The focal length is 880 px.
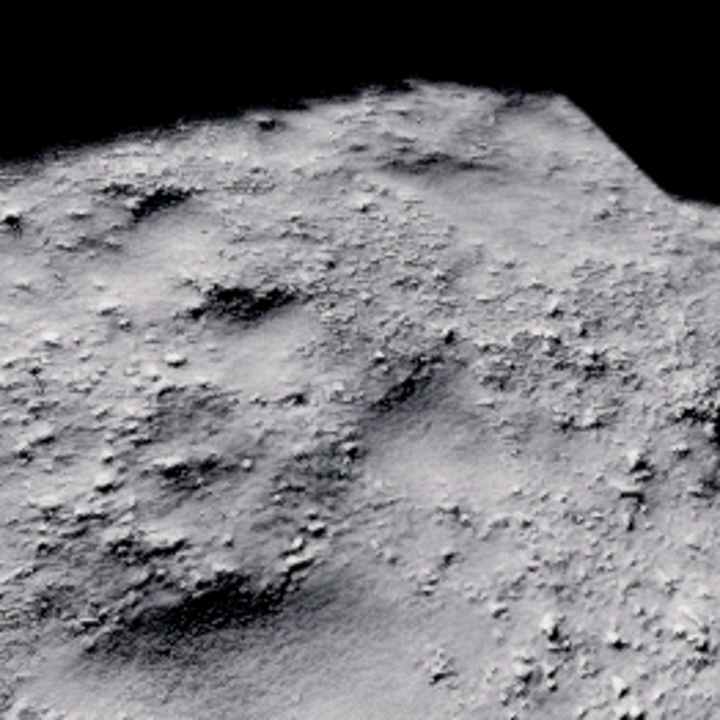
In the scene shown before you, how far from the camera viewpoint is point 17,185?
590 centimetres

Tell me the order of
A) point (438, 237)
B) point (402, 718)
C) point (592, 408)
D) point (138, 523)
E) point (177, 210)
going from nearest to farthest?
point (402, 718), point (138, 523), point (592, 408), point (177, 210), point (438, 237)

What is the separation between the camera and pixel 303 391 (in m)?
5.28

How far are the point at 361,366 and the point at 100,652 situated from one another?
2.05 m

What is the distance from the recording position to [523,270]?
6.48 metres

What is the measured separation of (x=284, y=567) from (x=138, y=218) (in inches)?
102

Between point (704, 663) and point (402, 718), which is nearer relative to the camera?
point (402, 718)

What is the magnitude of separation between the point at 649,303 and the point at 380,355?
7.66 ft

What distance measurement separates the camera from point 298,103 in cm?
731

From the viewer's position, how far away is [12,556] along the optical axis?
436 centimetres

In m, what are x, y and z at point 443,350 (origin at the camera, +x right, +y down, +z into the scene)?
(0.56, -0.09, 5.73)

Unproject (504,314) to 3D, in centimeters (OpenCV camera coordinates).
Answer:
(102, -34, 610)

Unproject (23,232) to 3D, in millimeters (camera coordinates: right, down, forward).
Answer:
(-2001, -827, 5652)

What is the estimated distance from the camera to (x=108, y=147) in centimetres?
636

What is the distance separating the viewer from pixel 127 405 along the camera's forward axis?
4984 mm

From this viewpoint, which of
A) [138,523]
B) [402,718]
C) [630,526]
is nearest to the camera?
[402,718]

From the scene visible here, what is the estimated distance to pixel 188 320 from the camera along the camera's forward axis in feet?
17.9

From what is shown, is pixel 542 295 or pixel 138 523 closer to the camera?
pixel 138 523

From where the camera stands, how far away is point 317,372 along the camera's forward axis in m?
5.39

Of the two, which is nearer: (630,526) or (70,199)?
(630,526)

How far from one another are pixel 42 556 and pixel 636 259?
470 centimetres

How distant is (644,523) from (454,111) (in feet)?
14.0

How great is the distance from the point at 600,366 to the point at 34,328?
349 cm
